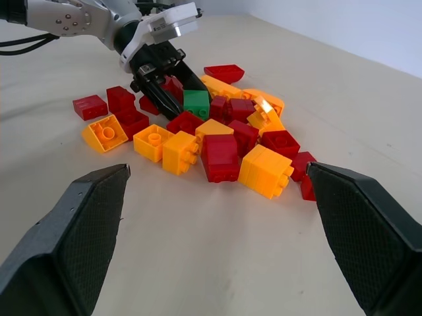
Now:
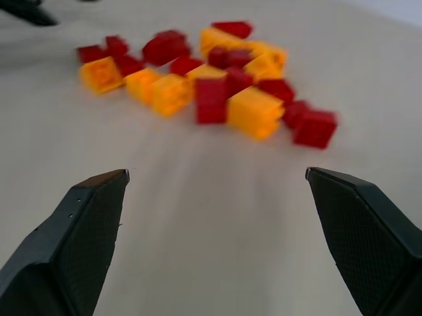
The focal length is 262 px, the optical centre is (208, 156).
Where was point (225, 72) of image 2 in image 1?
[231, 126]
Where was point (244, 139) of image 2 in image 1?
[258, 197]
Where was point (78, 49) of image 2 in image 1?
[75, 101]
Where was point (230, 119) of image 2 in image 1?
[243, 179]
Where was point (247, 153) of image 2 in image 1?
[264, 214]
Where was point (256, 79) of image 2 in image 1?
[260, 133]
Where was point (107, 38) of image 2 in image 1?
[107, 91]
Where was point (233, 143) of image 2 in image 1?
[248, 203]
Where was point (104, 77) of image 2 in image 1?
[108, 133]
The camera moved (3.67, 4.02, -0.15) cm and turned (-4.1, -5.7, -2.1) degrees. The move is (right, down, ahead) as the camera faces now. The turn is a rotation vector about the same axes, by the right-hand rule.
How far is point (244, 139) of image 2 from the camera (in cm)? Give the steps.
In image 1: (258, 197)
Lens distortion: small
With the camera's turn undone = (258, 197) rotated by (4.1, 5.7, 2.1) degrees = (284, 181)
Parallax in y = 181 - 139 = 42 px
Pixels from centre = 181 - 156 = 25 px
Depth = (focal length × move down - pixels from centre × move ahead) / parallax = (262 × 4.02 - 25 × (-0.15)) / 42 = (1053.24 - (-3.75)) / 42 = 1056.99 / 42 = 25.2 cm
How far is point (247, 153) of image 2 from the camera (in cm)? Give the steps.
In image 1: (264, 214)
Lens distortion: small
With the camera's turn undone = (264, 214) rotated by (4.1, 5.7, 2.1) degrees = (289, 198)
Parallax in y = 198 - 153 = 45 px
Pixels from centre = 198 - 156 = 42 px
Depth = (focal length × move down - pixels from centre × move ahead) / parallax = (262 × 4.02 - 42 × (-0.15)) / 45 = (1053.24 - (-6.3)) / 45 = 1059.54 / 45 = 23.5 cm
